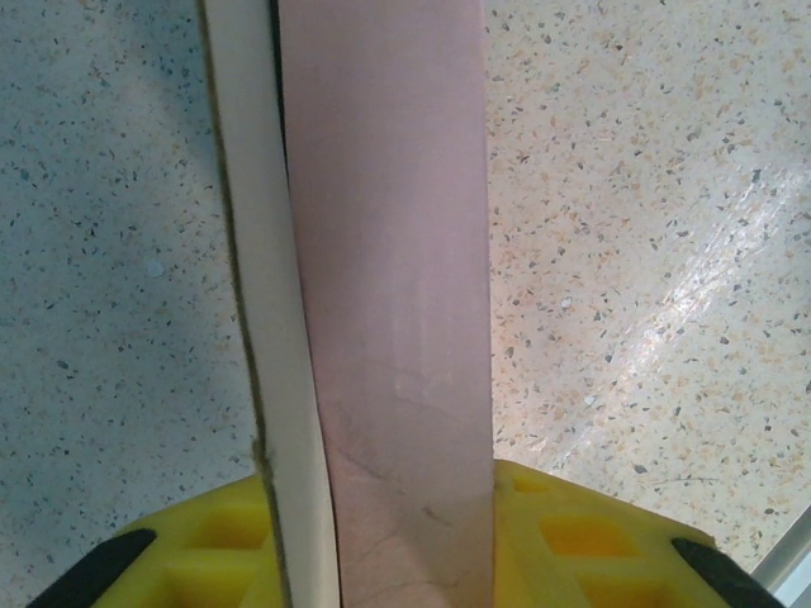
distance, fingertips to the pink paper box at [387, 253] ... 4.9 centimetres
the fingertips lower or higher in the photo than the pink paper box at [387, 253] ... lower
